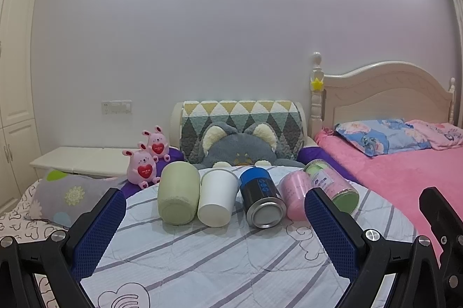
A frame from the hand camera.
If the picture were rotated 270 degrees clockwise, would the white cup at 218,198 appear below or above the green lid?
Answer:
below
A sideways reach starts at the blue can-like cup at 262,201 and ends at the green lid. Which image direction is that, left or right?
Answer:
right
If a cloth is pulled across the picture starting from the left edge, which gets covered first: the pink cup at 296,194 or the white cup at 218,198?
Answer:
the white cup
